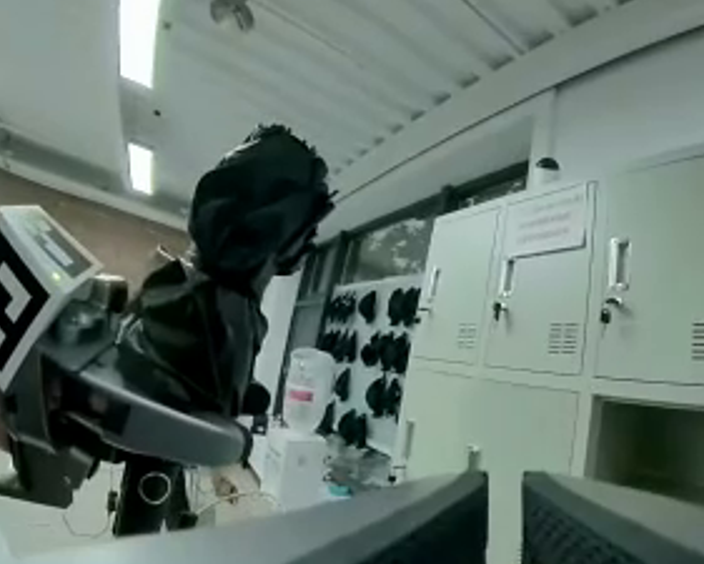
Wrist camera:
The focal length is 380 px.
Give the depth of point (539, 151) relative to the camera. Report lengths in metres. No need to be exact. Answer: 1.45m
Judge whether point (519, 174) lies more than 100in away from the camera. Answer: no
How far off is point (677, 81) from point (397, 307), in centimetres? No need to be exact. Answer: 225cm
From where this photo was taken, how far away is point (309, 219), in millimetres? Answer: 279mm
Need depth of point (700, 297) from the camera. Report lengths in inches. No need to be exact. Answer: 17in
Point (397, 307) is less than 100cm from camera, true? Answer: no
